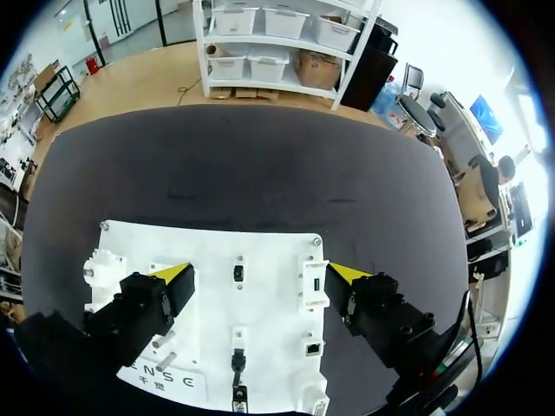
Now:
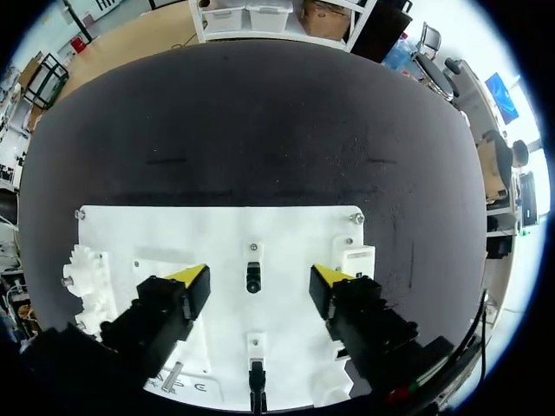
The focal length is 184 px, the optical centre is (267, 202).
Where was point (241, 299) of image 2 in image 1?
[229, 297]
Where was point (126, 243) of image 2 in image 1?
[144, 250]
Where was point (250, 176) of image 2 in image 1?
[241, 211]
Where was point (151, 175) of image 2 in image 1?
[169, 204]
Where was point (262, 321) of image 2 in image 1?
[244, 317]
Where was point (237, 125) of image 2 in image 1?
[233, 174]
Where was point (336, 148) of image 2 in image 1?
[304, 192]
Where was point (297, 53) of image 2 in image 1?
[282, 116]
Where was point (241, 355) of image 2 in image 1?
[226, 347]
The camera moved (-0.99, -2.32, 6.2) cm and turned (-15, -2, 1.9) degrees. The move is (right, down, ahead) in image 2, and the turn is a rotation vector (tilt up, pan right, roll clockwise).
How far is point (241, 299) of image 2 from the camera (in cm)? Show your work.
In image 1: (229, 297)
Lens distortion: too large to triangulate
Depth by eye ≈ 12.7 cm
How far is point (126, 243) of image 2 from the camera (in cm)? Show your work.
In image 1: (144, 250)
Lens distortion: too large to triangulate
Depth by eye ≈ 12.5 cm
